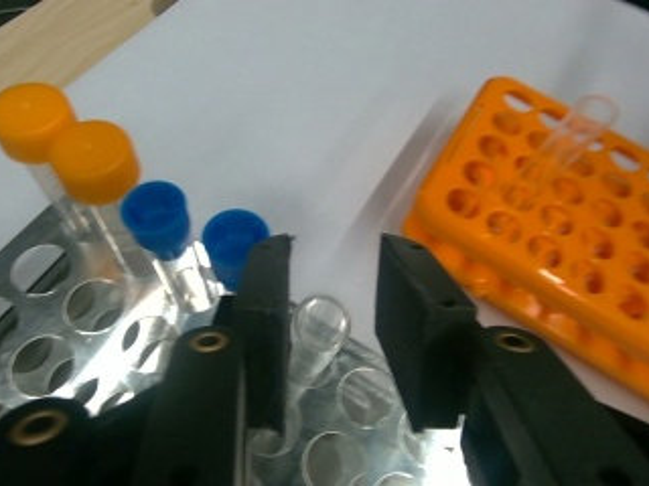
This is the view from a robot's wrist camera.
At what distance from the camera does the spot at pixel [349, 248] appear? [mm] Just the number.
256
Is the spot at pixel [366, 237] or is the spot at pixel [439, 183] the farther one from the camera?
spot at pixel [366, 237]
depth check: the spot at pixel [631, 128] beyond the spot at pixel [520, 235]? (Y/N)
Y
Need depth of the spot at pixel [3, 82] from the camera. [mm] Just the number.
287
